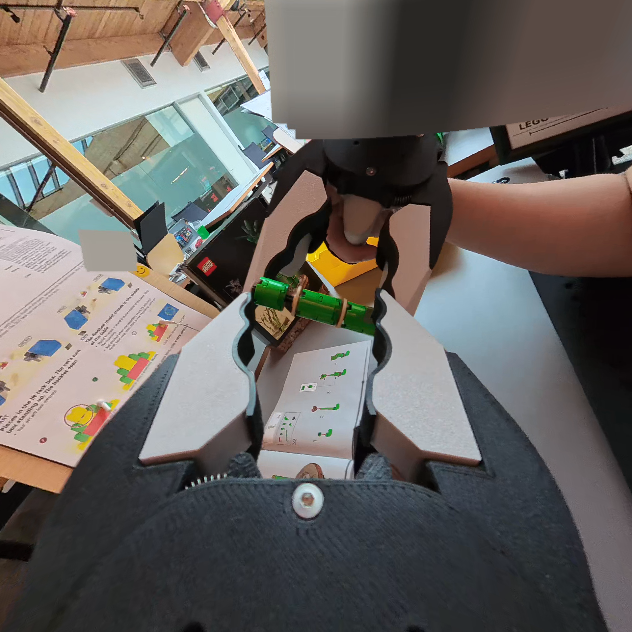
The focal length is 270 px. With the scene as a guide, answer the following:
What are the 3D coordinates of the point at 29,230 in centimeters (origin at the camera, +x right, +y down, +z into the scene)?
(-48.4, -14.4, 44.8)

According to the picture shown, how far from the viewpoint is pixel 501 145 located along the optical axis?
1.770ft

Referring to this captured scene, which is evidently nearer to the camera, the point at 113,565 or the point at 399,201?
the point at 113,565

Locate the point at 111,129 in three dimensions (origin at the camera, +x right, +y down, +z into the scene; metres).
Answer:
(-3.218, -2.934, 4.171)

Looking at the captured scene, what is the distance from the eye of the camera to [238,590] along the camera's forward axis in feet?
0.13

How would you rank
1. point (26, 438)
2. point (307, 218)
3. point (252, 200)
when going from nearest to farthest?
point (307, 218)
point (26, 438)
point (252, 200)

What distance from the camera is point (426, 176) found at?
161mm

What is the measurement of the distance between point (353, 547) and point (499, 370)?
0.35 meters

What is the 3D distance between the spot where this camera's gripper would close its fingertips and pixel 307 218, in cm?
4.6

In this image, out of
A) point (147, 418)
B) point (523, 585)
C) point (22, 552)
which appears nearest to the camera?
point (523, 585)

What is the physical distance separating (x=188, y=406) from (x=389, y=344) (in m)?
0.07

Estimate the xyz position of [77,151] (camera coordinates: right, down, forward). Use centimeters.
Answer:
(-221.7, -153.0, 246.2)

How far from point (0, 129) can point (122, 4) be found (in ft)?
8.92

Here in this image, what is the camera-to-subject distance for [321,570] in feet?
0.14

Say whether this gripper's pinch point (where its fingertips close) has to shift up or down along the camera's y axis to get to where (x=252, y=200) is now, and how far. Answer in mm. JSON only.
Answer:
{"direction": "up", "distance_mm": 204}

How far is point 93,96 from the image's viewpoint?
3973mm

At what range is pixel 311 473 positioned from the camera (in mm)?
351

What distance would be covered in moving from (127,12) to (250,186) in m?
4.36

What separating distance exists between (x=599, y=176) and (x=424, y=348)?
0.34 meters

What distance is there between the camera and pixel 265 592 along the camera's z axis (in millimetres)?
40

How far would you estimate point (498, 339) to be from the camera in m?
0.34

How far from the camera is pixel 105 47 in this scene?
424.4 centimetres

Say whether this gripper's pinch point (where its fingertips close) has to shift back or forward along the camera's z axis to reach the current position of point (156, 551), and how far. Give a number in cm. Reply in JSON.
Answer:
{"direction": "back", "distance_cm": 10.9}

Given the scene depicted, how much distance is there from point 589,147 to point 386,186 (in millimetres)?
599

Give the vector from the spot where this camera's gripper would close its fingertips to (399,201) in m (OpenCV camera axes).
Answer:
(0.054, -0.059, 0.018)

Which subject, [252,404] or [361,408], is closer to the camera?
[252,404]

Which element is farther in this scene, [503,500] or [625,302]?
[625,302]
